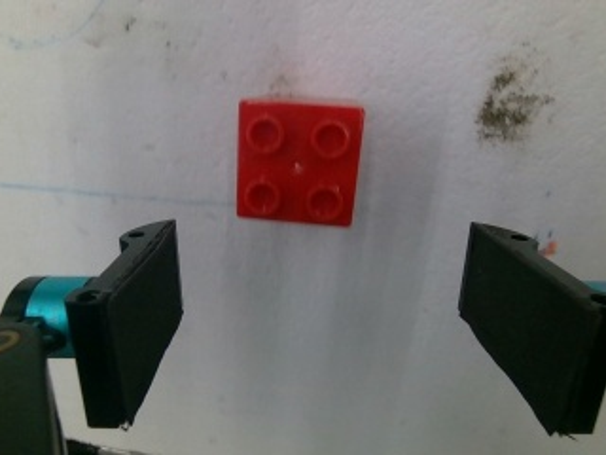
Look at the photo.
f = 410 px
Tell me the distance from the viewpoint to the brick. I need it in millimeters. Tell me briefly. It's 108 mm away.
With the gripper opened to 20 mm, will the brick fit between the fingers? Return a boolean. False
